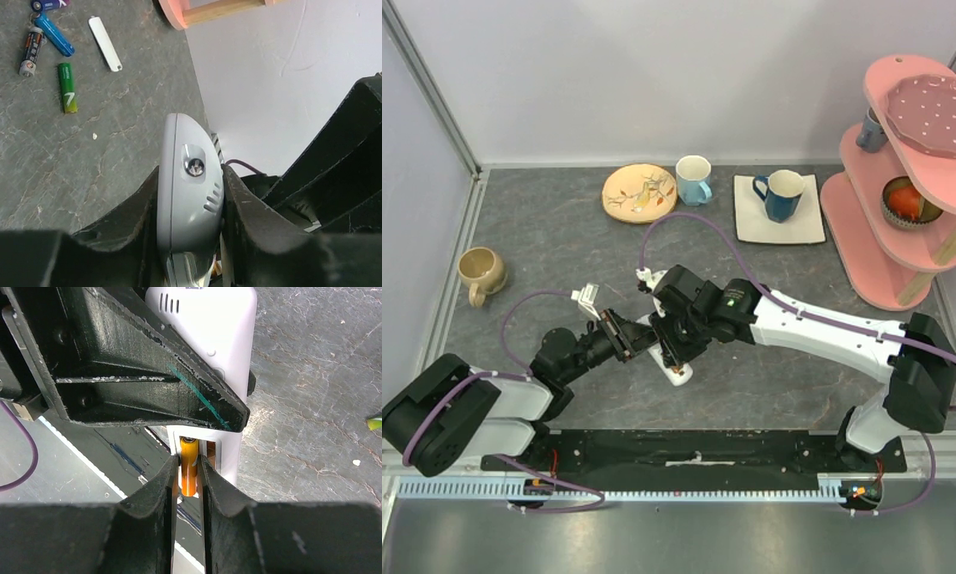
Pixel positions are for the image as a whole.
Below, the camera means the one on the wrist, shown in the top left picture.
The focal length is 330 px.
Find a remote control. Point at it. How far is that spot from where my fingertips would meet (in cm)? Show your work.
Where the fingertips would meet: at (194, 174), depth ≈ 14.9 cm
Remote control: at (187, 211), depth ≈ 8.7 cm
Ahead = object depth - fingertip depth = 8.7 - 14.9 = -6.2 cm
Right of the fingertips ≈ -0.1 cm
Down from the fingertips ≈ 0.1 cm
Straight-line distance = sqrt(ahead^2 + right^2 + down^2) = sqrt((-6.2)^2 + (-0.1)^2 + 0.1^2) = 6.2 cm
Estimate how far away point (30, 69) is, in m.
0.235
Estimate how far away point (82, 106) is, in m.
0.303
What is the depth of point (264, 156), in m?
0.835
